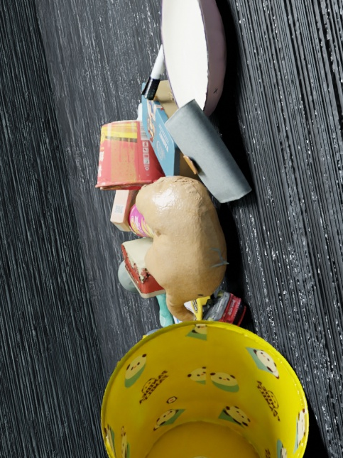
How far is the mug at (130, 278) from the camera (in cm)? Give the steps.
Endpoints: (134, 240), (127, 290)
Real size ≈ 10.8 cm
Size in pixels = √((134 - 127)² + (290 - 240)²) = 50 px
Focal length ≈ 650 px
Distance from the camera = focal length × real size / size in pixels = 650 × 10.8 / 50 = 140.4 cm
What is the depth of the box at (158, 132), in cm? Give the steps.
Endpoints: (160, 81), (198, 178)
Real size ≈ 15.5 cm
Size in pixels = √((198 - 160)² + (178 - 81)²) = 104 px
Distance from the camera = focal length × real size / size in pixels = 650 × 15.5 / 104 = 96.9 cm
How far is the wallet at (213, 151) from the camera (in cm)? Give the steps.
Endpoints: (178, 108), (238, 199)
Real size ≈ 13.5 cm
Size in pixels = √((238 - 178)² + (199 - 108)²) = 109 px
Distance from the camera = focal length × real size / size in pixels = 650 × 13.5 / 109 = 80.5 cm
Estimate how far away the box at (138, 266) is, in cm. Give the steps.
Endpoints: (135, 239), (149, 297)
Real size ≈ 11.3 cm
Size in pixels = √((149 - 135)² + (297 - 239)²) = 60 px
Distance from the camera = focal length × real size / size in pixels = 650 × 11.3 / 60 = 122.4 cm
